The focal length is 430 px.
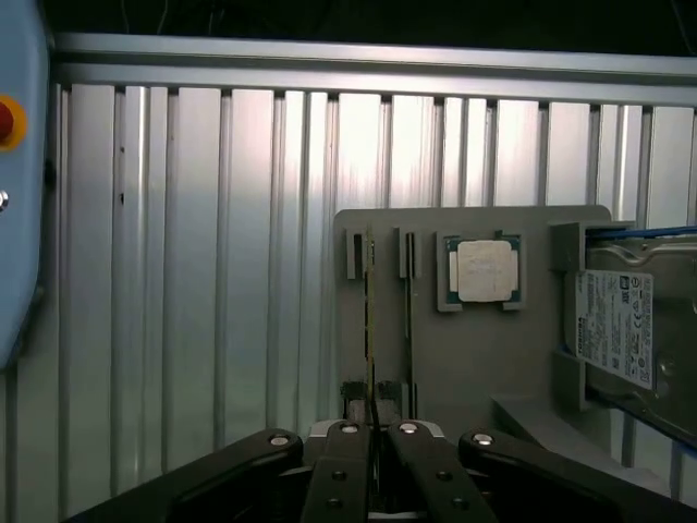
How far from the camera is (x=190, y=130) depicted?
32.0 cm

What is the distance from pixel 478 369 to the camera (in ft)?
1.05

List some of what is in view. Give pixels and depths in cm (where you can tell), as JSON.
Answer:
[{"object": "hard drive", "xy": [615, 328], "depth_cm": 25.3}, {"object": "grey holder", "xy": [479, 361], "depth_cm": 31.9}, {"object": "CPU", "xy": [485, 269], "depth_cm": 30.4}, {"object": "ram", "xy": [370, 328]}]

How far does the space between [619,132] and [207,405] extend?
377 millimetres

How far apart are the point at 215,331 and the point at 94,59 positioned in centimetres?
22.5

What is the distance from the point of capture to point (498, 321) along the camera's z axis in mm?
318

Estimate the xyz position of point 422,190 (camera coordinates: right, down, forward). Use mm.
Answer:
(56, -58, 323)

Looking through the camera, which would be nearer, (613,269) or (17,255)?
(613,269)

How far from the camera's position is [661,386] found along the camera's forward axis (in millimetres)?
217

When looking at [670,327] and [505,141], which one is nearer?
[670,327]

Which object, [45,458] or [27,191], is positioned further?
[45,458]

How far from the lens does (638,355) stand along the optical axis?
0.765ft

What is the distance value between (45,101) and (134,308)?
0.15 metres

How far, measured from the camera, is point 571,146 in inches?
12.73

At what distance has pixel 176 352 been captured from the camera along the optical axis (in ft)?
1.06

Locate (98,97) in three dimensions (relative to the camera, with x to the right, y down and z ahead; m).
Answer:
(-0.187, -0.127, 0.319)

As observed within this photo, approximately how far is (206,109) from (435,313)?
228 millimetres

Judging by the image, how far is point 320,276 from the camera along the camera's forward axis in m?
0.32
